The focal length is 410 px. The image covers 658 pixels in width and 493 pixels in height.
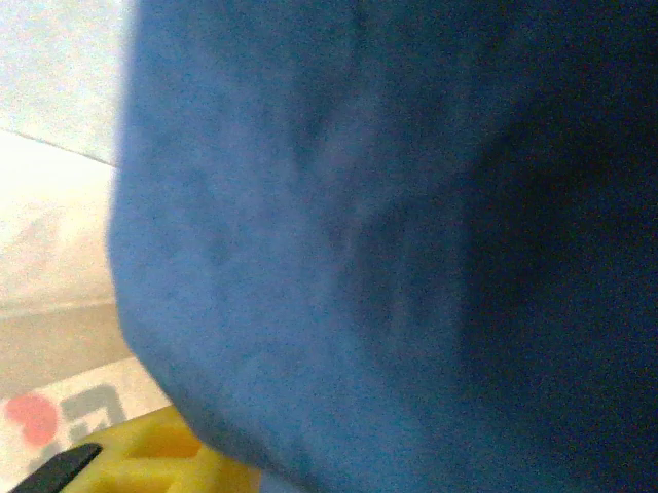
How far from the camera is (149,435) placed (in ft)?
0.222

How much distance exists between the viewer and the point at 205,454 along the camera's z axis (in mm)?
61

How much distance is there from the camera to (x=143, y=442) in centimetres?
6.6

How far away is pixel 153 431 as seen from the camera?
2.71 inches

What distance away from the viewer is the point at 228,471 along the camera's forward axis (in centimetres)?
6.0
